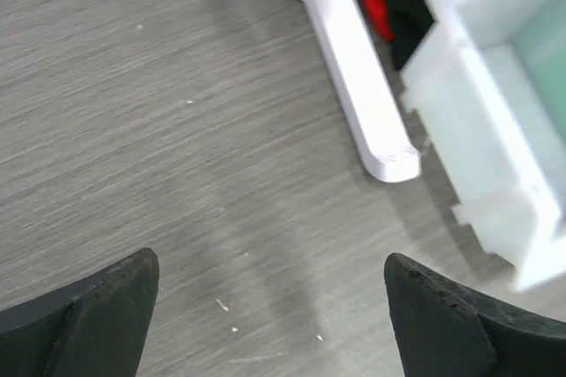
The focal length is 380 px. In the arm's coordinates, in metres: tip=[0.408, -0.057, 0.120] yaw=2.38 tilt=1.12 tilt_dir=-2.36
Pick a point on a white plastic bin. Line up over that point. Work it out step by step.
White plastic bin: pixel (537, 171)
Spot straight below the gripper: (264, 277)
Error right in the picture ≈ 0.140 m
Error up in the picture ≈ 0.049 m
Picture right, in the arm's axes = (cos(yaw), sin(yaw)) = (cos(2.38), sin(2.38)) = (-0.724, 0.690)
Picture up, in the arm's axes = (-sin(yaw), cos(yaw)) = (-0.690, -0.724)
Move = error right × picture right + error up × picture up = 0.140 × (-0.724, 0.690) + 0.049 × (-0.690, -0.724) = (-0.135, 0.061) m
Goal = tip + move = (0.408, -0.057) + (-0.135, 0.061) = (0.273, 0.004) m
Length of the move = √((-0.135)² + 0.061²) = 0.148 m
Lined up before the move (within 0.02 m)? 0.148 ≥ 0.02, so no
